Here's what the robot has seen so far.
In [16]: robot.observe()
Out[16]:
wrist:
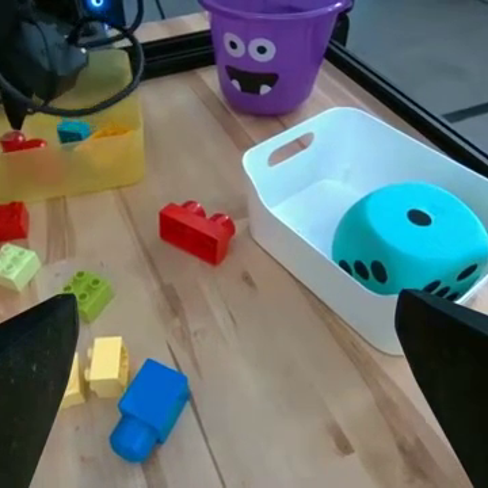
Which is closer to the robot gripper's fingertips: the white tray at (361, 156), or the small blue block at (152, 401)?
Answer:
small blue block
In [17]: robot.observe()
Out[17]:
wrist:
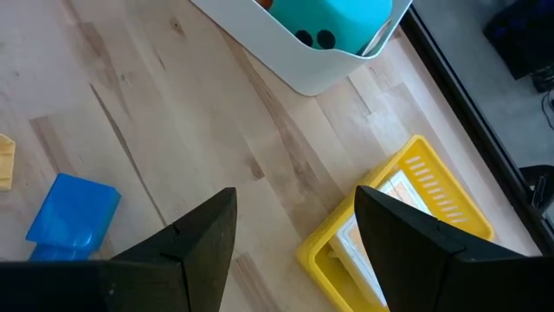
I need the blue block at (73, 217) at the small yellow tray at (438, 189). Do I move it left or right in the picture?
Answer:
right
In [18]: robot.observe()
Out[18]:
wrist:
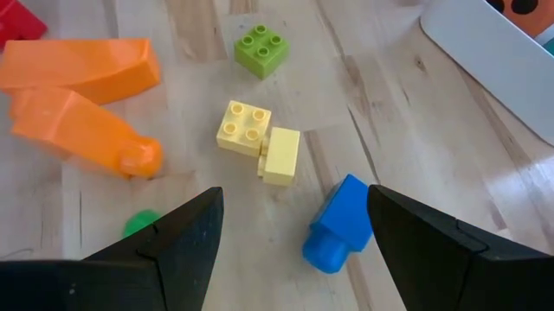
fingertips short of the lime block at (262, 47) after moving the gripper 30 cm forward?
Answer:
No
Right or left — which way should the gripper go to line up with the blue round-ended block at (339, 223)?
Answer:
right
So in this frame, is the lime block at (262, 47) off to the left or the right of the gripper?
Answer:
left
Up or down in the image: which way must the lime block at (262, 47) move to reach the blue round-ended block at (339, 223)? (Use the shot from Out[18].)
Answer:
down
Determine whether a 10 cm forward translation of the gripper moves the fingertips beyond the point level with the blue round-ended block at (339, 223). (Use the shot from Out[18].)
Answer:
Yes
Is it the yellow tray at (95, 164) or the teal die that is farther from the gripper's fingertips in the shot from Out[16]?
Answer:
yellow tray
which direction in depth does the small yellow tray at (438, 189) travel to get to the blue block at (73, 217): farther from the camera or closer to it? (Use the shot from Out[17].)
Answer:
closer
